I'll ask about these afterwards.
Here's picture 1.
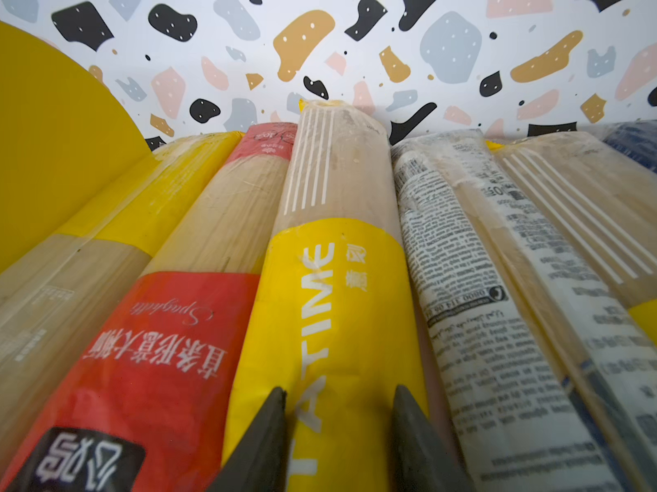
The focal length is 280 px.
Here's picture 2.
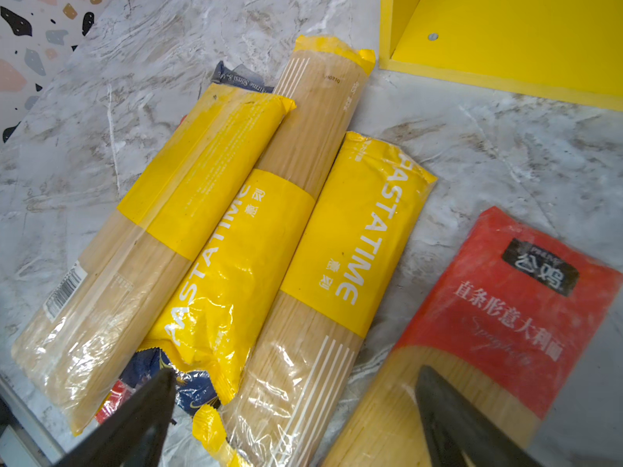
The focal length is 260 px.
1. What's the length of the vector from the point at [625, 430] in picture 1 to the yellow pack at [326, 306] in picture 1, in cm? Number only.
9.4
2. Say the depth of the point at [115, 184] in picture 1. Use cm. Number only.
22.0
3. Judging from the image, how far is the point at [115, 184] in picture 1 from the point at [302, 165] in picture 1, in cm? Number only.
15.9
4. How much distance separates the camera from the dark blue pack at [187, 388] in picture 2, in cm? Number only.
19.8
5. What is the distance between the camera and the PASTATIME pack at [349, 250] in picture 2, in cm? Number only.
20.2
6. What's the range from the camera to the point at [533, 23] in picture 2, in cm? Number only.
25.7
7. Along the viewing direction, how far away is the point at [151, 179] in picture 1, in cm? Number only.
21.4
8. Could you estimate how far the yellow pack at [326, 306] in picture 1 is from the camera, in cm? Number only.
9.8
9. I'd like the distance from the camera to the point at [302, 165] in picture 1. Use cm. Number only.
16.4
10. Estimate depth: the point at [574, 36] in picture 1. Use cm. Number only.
24.4
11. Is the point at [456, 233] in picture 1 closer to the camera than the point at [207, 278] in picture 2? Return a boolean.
true
